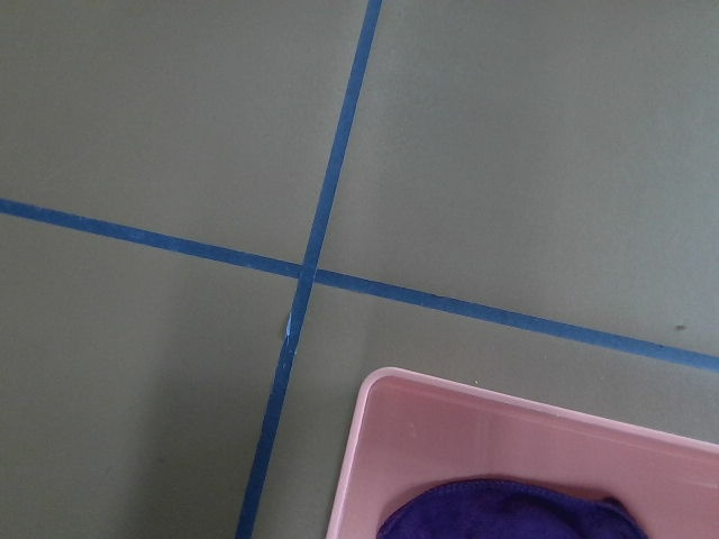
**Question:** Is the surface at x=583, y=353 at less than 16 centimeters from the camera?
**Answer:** Nope

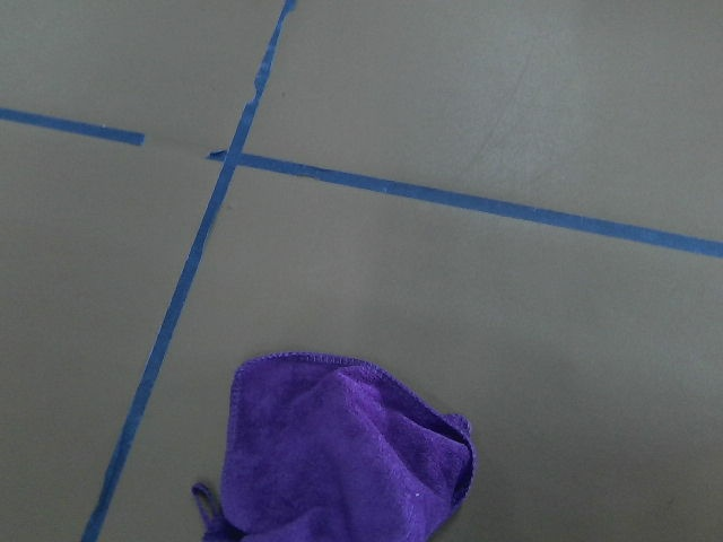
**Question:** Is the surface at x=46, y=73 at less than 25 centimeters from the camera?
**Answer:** Nope

